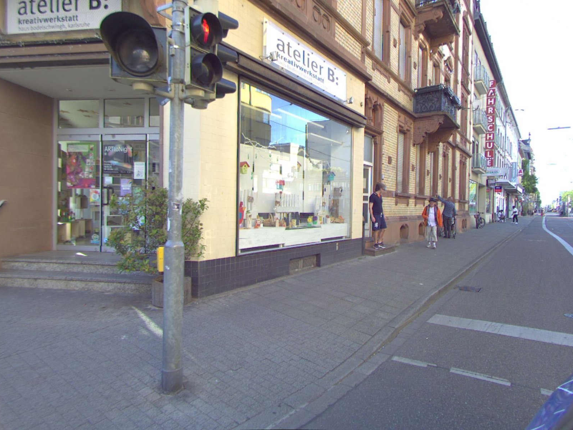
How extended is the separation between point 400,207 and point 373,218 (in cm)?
332

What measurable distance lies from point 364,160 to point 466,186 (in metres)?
15.5

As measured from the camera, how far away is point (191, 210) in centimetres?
487

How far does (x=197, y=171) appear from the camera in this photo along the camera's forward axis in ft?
16.2

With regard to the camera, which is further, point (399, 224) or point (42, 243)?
point (399, 224)

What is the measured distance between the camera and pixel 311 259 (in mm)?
7539

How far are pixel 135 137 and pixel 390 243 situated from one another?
7.58 metres

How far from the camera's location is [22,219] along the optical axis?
19.8 feet

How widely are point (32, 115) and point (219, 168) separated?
3.74 metres

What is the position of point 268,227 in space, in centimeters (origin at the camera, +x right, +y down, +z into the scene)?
(-32, 21, 623)

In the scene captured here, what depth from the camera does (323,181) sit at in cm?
951

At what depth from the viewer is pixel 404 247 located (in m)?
11.2

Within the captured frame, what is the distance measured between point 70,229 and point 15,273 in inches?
144

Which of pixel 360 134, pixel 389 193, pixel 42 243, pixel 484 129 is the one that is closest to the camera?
pixel 42 243

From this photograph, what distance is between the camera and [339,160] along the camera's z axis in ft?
29.3

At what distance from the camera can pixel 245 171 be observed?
672 centimetres

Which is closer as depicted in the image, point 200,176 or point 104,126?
point 200,176

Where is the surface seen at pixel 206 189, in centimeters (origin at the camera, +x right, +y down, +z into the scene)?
(-113, -34, 501)

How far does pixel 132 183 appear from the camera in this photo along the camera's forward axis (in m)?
7.12

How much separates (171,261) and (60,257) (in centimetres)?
238

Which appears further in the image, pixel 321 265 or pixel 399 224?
pixel 399 224

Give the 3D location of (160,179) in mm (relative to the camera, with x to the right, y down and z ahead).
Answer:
(-1770, -479, 4966)

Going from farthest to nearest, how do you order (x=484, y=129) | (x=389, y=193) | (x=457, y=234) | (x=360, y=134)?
(x=484, y=129) > (x=457, y=234) > (x=389, y=193) > (x=360, y=134)
